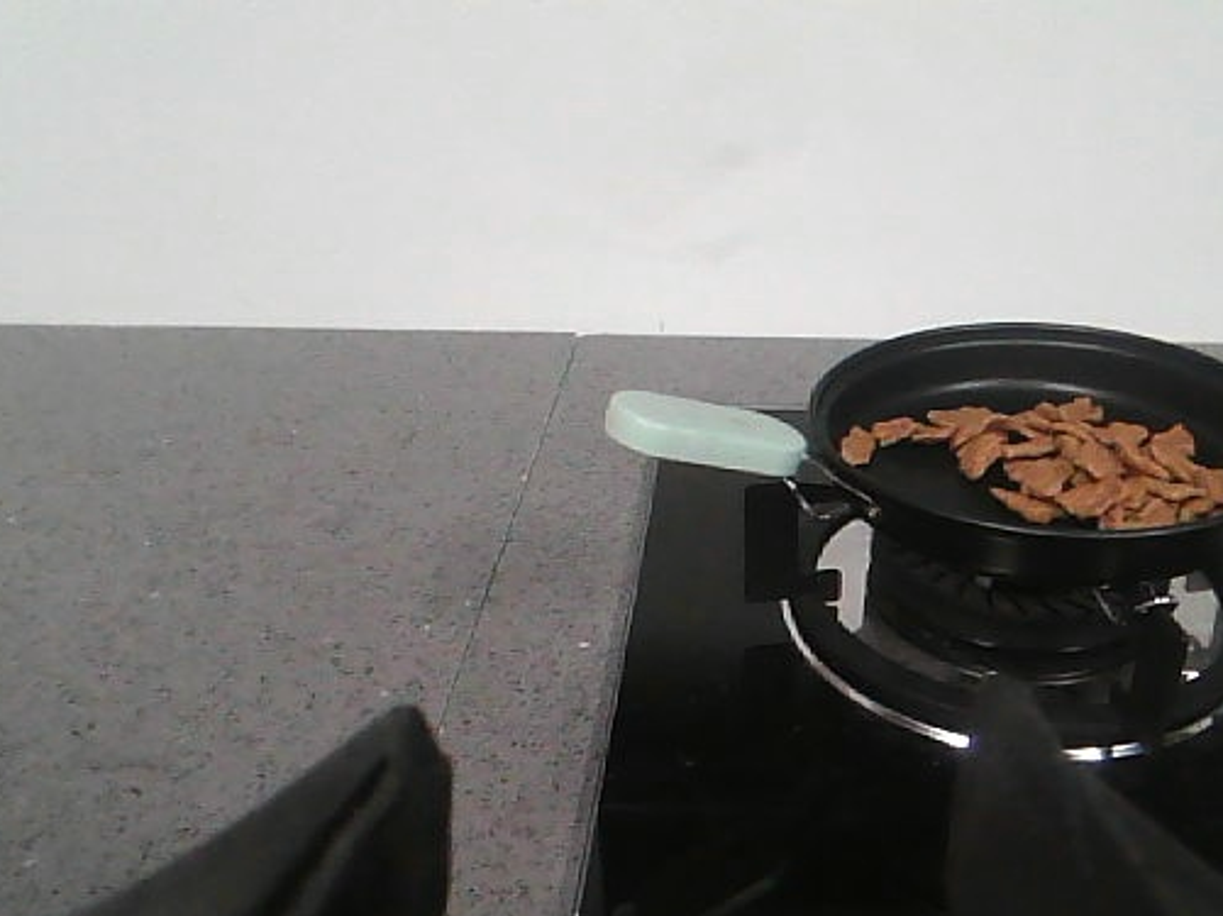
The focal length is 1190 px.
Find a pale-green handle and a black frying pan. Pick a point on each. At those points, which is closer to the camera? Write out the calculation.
Pale-green handle: pixel (657, 426), depth ≈ 34.8 cm
Black frying pan: pixel (1009, 367), depth ≈ 48.2 cm
Depths: 34.8 < 48.2
Closer to the camera: pale-green handle
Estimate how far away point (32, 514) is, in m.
0.533
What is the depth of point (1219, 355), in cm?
67.7
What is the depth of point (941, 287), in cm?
68.0
